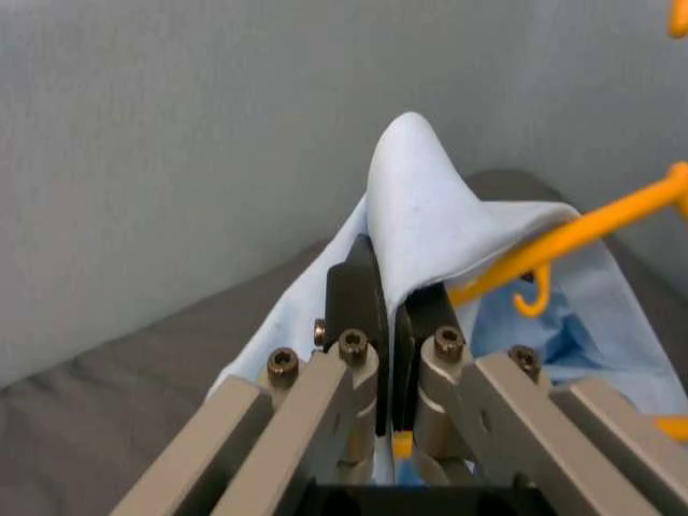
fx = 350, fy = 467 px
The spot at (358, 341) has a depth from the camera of 98 mm.
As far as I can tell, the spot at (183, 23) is 398 mm from the camera.
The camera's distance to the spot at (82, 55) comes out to 379 mm.
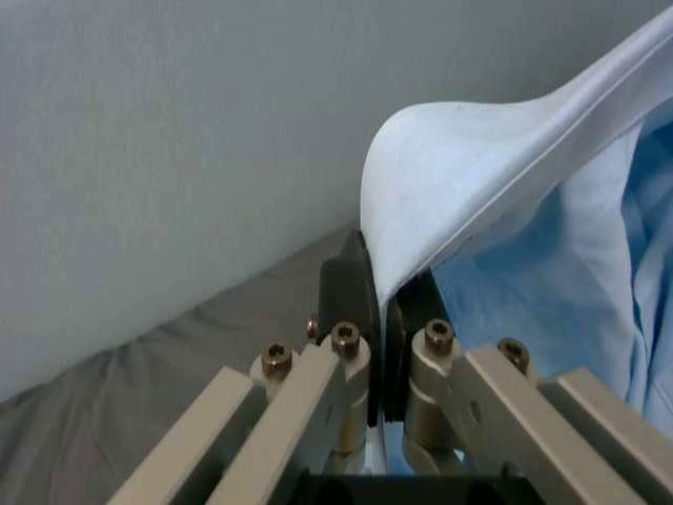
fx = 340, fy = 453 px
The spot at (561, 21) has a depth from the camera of 511 mm.
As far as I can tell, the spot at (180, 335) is 511 mm from the camera.
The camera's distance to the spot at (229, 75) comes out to 409 mm.
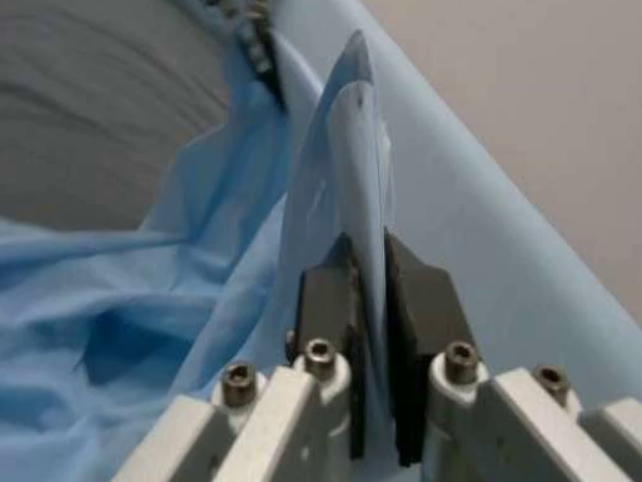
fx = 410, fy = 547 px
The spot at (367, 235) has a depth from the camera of 121 mm.
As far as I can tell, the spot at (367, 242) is 120 mm from the camera.
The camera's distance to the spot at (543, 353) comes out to 468 mm.
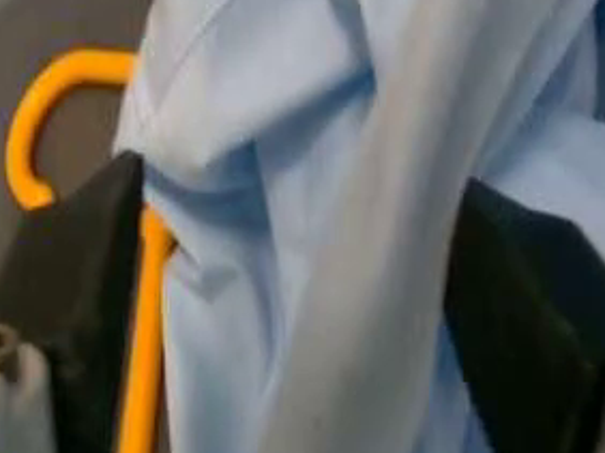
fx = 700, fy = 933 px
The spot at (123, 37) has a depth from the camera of 322 mm.
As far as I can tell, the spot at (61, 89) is 311 mm from the camera.
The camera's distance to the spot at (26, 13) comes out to 354 mm.
